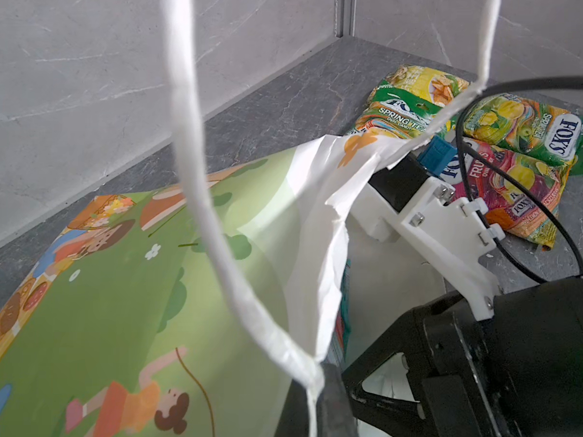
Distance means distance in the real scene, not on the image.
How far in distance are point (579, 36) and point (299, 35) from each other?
49.6 centimetres

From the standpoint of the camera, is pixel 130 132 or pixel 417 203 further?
pixel 130 132

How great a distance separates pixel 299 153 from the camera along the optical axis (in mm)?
168

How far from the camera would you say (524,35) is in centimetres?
54.0

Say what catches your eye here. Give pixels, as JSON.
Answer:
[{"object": "white cord handle", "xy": [184, 105]}]

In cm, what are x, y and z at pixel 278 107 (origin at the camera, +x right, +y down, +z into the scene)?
(-2.0, -17.6, 54.5)

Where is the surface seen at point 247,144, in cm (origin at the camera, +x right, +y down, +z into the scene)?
(-6.4, -10.5, 48.8)

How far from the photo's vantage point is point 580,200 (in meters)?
0.379

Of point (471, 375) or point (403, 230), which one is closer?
point (471, 375)

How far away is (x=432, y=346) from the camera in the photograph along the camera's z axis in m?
0.124

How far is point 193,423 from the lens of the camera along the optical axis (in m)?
0.121

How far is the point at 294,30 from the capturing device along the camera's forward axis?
0.637 m

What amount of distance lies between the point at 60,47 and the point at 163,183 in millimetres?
176

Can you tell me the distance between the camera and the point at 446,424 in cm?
12.0

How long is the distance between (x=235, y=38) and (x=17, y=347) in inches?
19.86

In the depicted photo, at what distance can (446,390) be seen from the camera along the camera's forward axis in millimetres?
120

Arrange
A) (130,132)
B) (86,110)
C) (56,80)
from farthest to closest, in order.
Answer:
(130,132), (86,110), (56,80)

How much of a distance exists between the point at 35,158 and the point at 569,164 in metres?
0.662
